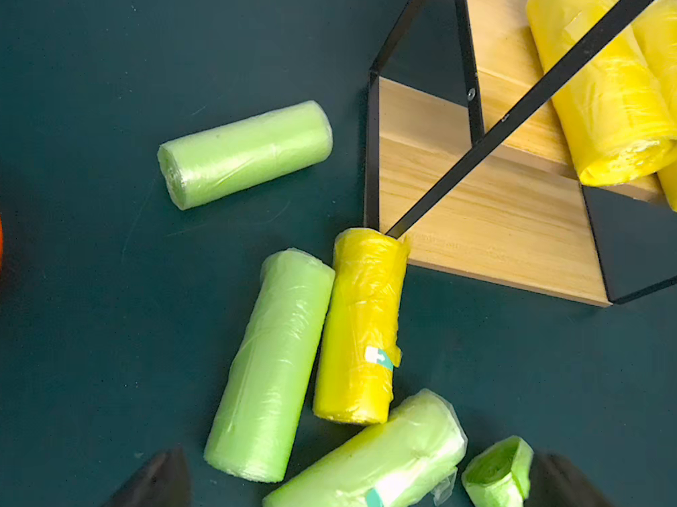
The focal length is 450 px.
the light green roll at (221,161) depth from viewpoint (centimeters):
34.2
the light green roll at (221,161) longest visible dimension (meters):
0.139
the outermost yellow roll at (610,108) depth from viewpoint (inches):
9.8
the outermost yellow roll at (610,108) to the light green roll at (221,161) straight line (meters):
0.261
